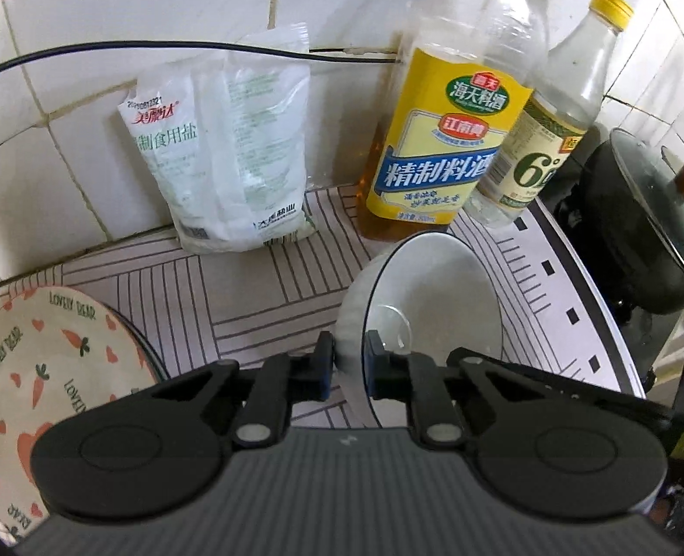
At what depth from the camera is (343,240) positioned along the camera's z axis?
25.8 centimetres

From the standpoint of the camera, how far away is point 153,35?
113mm

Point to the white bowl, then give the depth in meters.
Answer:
[435,308], 0.186 meters

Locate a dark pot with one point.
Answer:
[639,225]

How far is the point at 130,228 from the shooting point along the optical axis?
0.752ft

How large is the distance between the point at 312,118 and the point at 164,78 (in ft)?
0.365

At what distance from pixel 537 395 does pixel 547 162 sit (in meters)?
0.211

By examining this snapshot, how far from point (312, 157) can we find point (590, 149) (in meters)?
0.393

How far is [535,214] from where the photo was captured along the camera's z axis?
31.8cm

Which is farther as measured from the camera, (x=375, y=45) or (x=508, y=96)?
(x=375, y=45)

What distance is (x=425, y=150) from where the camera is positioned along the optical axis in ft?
0.573

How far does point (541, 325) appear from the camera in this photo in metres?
0.252

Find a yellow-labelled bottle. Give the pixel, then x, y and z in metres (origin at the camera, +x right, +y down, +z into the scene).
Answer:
(448, 142), at (0.061, -0.077, 0.168)

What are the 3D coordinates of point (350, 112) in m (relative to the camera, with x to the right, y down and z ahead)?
(0.006, -0.122, 0.220)

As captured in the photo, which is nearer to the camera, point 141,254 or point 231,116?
point 231,116

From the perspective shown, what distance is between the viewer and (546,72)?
0.535ft

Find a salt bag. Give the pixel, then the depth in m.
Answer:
(230, 160), 0.160 m

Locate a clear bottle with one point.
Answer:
(548, 125)

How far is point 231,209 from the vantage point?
0.179 m

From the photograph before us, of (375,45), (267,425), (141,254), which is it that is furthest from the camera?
(141,254)

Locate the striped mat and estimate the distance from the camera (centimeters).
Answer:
(265, 295), 22.7 centimeters

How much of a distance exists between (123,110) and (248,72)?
0.070 m

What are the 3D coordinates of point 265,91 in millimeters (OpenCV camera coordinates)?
(-40, -96, 146)
